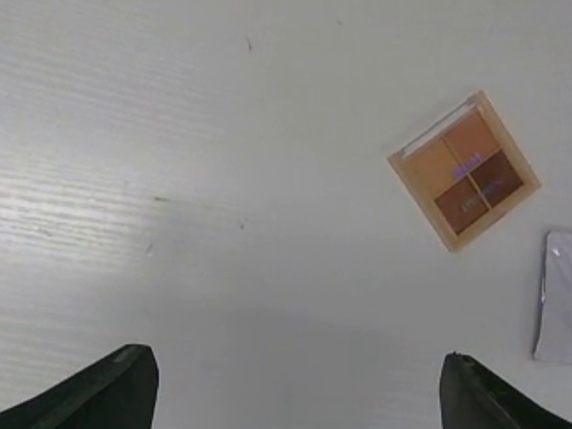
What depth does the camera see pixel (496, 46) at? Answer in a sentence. Pixel (496, 46) sits 413 millimetres from the camera.
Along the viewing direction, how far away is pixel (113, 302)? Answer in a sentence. The range from the camera to pixel (113, 302) is 369 millimetres.
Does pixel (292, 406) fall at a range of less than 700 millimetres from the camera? Yep.
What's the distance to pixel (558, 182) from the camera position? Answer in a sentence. The camera is separated from pixel (558, 182) by 417 millimetres.
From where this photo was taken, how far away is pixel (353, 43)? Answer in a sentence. The camera's distance to pixel (353, 43) comes out to 398 millimetres.
